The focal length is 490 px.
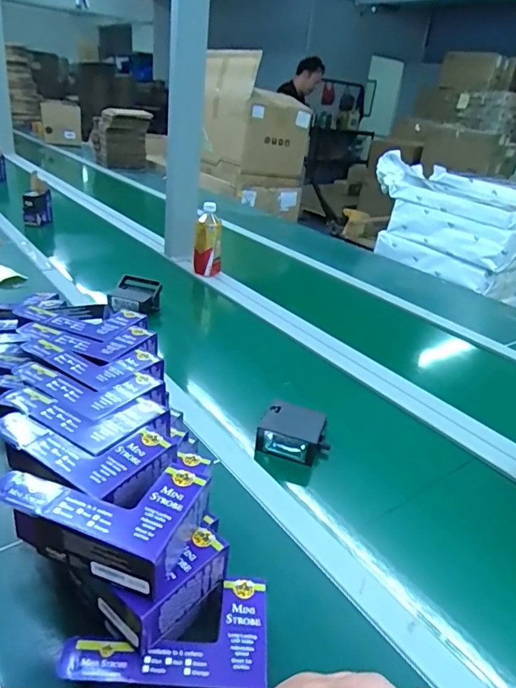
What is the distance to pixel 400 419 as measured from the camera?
1.11 metres

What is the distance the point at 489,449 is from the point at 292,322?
0.55m

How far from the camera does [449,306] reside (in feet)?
5.04

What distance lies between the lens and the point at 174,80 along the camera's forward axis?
51.23 inches

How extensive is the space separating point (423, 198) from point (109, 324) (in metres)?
1.63

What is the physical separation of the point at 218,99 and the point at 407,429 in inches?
77.37

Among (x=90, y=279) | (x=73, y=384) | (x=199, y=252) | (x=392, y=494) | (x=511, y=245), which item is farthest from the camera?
(x=511, y=245)

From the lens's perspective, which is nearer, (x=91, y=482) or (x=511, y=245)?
(x=91, y=482)

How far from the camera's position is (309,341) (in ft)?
3.69

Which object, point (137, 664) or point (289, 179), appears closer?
point (137, 664)

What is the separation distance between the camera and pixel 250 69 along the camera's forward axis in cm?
211.5

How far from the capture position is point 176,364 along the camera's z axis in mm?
1485

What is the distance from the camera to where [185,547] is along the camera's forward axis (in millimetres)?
415

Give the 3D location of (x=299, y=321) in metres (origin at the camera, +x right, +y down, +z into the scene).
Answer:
(0.098, -0.055, 1.162)

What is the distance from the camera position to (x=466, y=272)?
1.81m

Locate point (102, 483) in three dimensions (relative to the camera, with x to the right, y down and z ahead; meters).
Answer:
(-0.133, 0.119, 0.416)

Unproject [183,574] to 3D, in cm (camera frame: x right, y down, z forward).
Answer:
(-6.1, 18.9, 40.0)

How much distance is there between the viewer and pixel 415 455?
42.10 inches

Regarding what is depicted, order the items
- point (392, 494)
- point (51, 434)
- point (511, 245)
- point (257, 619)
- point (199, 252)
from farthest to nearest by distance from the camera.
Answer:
point (511, 245) > point (199, 252) > point (392, 494) > point (51, 434) > point (257, 619)

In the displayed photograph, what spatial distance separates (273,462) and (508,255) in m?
1.41

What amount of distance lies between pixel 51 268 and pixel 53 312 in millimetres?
561

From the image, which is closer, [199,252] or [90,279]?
[199,252]

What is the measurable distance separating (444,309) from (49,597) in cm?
138.6
